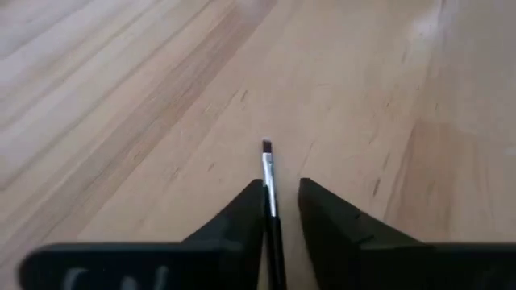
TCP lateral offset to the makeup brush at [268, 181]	Left: 0.7cm.
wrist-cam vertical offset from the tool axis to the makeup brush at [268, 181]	Up: 0.9cm.
